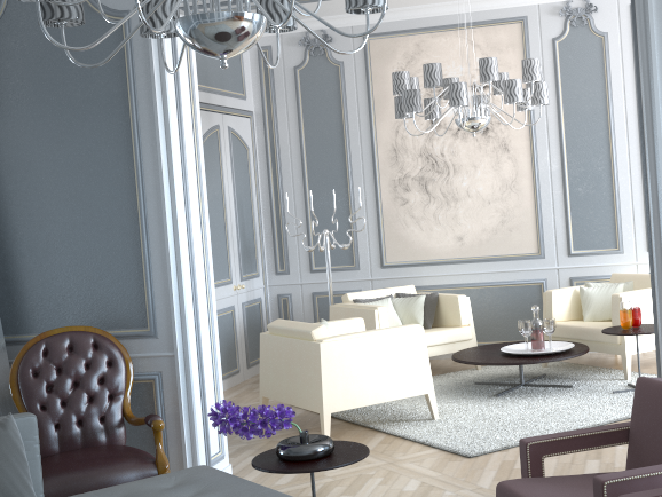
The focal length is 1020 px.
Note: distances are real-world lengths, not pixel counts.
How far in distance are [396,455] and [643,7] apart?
247 cm

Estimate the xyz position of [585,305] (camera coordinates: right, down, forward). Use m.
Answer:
(1.77, 0.40, 6.96)

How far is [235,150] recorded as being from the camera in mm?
7857

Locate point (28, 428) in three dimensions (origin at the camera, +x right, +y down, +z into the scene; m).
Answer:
(-0.95, 0.57, 3.29)

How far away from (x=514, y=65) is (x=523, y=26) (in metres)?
0.30

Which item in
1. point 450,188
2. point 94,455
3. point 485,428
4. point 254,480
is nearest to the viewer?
point 94,455

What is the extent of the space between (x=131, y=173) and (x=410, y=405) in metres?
2.48

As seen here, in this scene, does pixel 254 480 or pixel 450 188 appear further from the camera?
pixel 450 188

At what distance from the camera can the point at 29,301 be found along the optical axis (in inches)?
187

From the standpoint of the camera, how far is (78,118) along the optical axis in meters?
4.63

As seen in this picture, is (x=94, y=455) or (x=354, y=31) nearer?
(x=94, y=455)

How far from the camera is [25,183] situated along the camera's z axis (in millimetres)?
4725

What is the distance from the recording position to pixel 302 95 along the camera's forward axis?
812cm

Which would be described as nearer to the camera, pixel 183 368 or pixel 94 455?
pixel 94 455

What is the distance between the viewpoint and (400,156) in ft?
26.0

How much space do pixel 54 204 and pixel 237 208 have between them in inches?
125

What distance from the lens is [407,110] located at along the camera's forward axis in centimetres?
613

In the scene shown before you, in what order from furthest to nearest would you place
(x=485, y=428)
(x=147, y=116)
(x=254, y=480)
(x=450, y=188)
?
(x=450, y=188)
(x=485, y=428)
(x=254, y=480)
(x=147, y=116)

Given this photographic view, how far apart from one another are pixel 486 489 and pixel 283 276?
416 cm

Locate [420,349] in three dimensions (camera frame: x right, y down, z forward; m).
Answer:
(0.51, 0.57, 5.71)

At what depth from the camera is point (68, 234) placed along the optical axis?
184 inches

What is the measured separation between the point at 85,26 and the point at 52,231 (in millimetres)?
929

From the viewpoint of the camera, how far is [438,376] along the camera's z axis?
7131 mm
